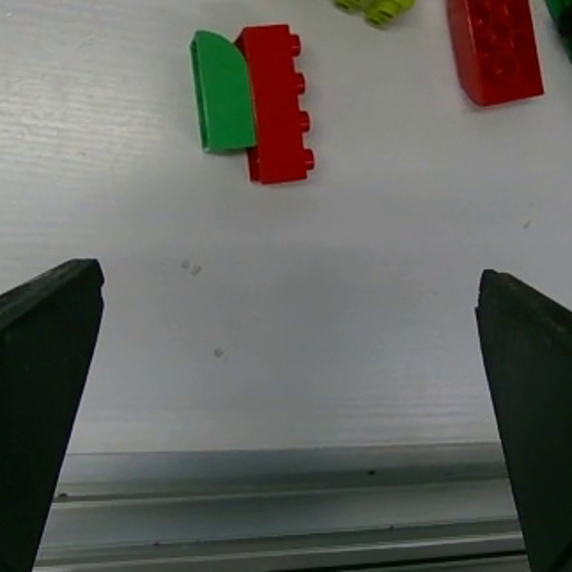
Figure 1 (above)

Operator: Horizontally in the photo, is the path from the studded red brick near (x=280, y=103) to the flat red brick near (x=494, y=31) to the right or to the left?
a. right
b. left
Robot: a. right
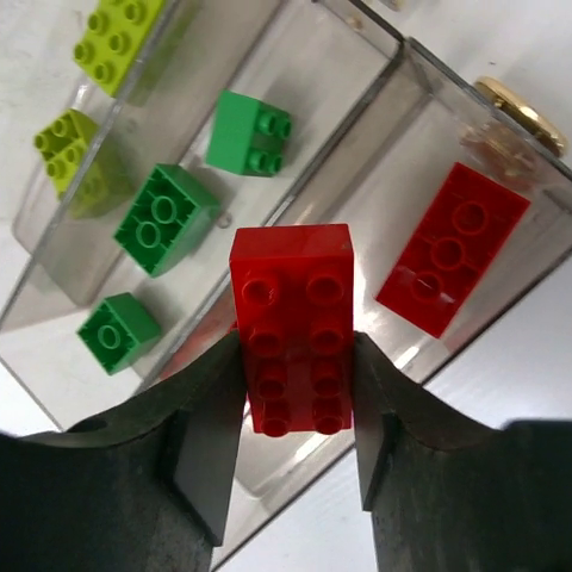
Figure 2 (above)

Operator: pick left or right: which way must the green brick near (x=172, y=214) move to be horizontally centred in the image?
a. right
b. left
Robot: a. right
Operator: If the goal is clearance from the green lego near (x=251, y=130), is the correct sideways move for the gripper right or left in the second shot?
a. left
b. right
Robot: b. right
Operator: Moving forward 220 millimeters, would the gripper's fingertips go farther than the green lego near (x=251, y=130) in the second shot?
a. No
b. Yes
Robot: b. Yes
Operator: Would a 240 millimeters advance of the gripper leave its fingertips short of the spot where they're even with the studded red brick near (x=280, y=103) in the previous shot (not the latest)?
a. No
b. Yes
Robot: a. No
